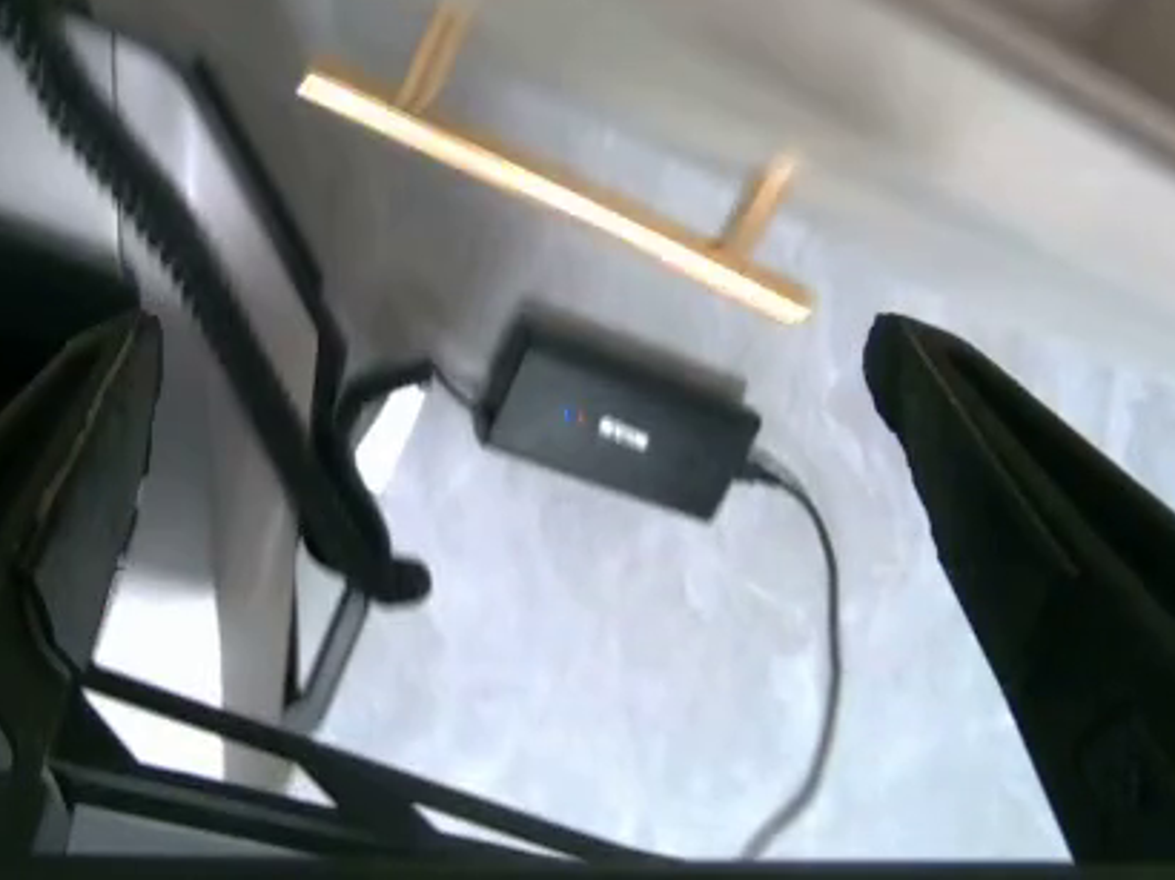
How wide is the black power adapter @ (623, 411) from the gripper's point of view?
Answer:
11.8 centimetres
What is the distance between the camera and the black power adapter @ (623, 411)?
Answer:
77.4 centimetres
